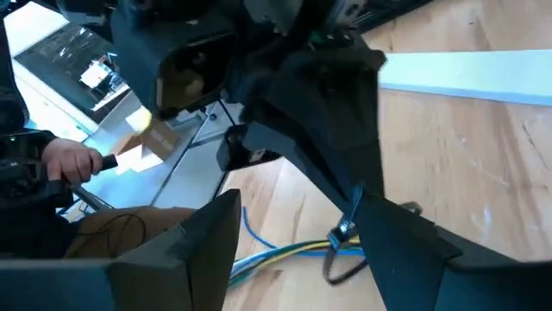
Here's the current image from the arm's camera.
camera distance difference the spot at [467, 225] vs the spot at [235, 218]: 9.1 centimetres.
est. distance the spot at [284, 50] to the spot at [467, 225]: 15.8 centimetres.
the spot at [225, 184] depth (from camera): 39.0 centimetres.
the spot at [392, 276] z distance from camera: 7.7 centimetres.
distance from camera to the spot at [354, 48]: 13.5 centimetres.
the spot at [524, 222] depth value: 16.0 centimetres.
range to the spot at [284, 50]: 13.6 centimetres.
